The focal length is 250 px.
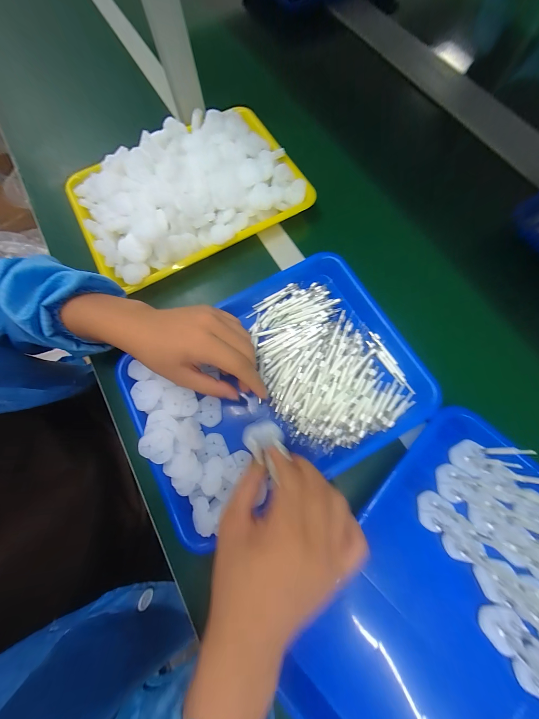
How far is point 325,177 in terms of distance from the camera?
89.4 cm

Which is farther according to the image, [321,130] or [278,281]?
[321,130]

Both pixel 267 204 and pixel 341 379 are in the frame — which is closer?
pixel 341 379

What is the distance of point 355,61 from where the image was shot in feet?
1.905

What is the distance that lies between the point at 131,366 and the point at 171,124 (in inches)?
14.72

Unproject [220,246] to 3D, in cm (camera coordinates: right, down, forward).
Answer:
(-6.9, -16.0, 34.6)

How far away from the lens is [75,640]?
209 mm

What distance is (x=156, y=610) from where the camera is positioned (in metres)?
0.299

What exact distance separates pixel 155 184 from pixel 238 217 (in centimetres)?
11.5

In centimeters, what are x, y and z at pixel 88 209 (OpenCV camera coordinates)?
(-26.9, -22.3, 36.5)

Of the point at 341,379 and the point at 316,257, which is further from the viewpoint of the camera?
the point at 316,257

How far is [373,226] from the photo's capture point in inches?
41.33

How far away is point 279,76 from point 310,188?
0.371 meters

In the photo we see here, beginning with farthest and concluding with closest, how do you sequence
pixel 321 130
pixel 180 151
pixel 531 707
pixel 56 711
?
1. pixel 321 130
2. pixel 180 151
3. pixel 531 707
4. pixel 56 711

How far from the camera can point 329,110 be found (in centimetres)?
64.9

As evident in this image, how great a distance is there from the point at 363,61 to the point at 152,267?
74.6 centimetres

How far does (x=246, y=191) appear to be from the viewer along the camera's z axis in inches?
13.81

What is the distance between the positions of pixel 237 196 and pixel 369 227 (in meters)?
0.914

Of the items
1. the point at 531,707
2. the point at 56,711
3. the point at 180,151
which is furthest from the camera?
the point at 180,151

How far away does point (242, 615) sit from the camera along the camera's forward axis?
0.170 metres

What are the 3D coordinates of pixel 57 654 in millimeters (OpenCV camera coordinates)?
(-166, 231, 192)

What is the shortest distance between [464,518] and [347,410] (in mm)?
157

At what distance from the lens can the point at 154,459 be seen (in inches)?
10.55
